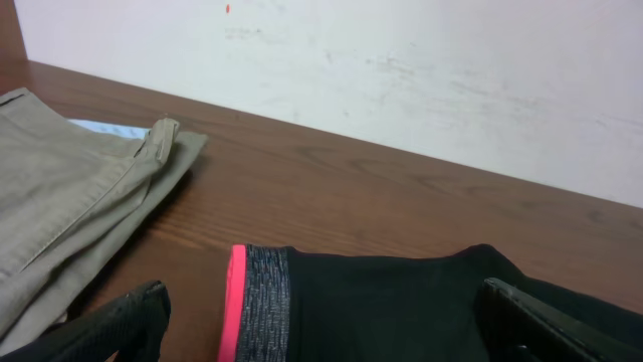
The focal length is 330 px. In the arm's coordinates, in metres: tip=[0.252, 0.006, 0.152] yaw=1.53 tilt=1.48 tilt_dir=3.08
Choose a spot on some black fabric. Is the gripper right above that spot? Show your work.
Black fabric: pixel (383, 308)
Going straight down, the gripper lands: below the image
Gap right in the image ≈ 0.089 m
Gap up in the image ≈ 0.119 m
Image right, in the arm's axes = (cos(yaw), sin(yaw)) = (cos(1.53), sin(1.53)) = (0.041, 0.999)
Image up, in the arm's axes = (-sin(yaw), cos(yaw)) = (-0.999, 0.041)
Move = gap right * image right + gap up * image up = 0.089 * (0.041, 0.999) + 0.119 * (-0.999, 0.041) = (-0.115, 0.094) m
Goal = tip + move = (0.252, 0.006) + (-0.115, 0.094) = (0.137, 0.100) m
Distance to move = sqrt((-0.115)^2 + 0.094^2) = 0.149 m
Lined up (within 0.02 m)? 0.149 >= 0.02, so no
